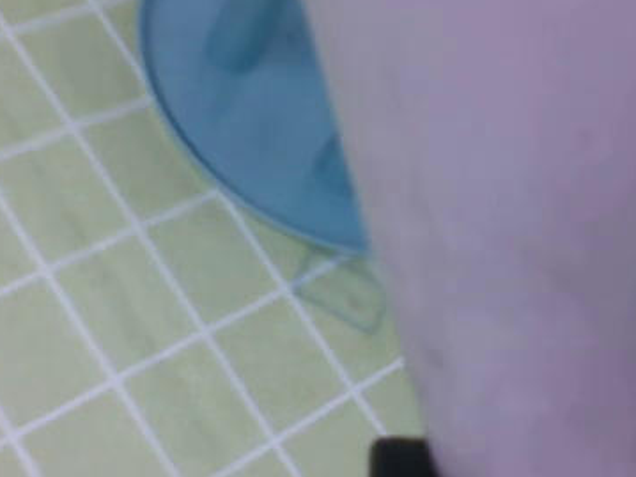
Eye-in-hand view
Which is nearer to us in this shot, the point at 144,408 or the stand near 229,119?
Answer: point at 144,408
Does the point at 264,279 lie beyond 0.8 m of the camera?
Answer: No.
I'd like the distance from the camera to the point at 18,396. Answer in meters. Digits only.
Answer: 0.377
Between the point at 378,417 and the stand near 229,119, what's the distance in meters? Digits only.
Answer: 0.142
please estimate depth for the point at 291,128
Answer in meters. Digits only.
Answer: 0.471
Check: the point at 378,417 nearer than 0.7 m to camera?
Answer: Yes.
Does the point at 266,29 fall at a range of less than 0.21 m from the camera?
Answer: No.
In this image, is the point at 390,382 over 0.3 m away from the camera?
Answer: Yes.
